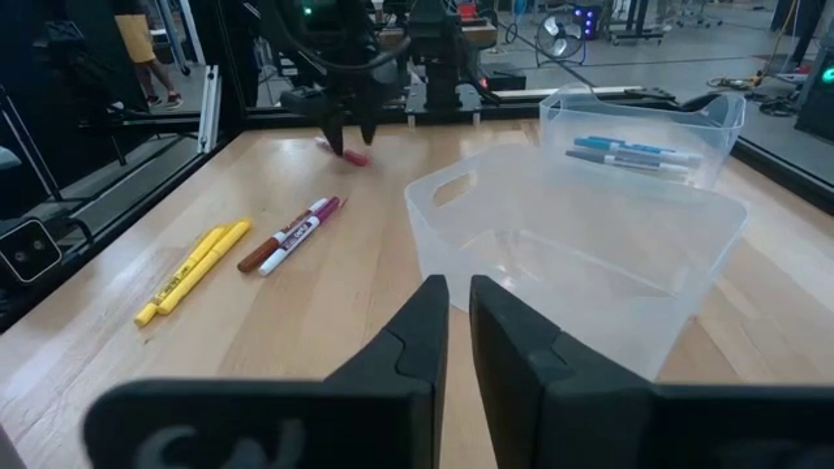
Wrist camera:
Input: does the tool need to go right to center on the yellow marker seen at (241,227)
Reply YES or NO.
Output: NO
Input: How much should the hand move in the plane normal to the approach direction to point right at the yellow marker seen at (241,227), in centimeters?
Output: 19.0 cm to the left; 8.8 cm down
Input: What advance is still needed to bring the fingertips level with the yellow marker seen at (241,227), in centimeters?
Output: 30.5 cm
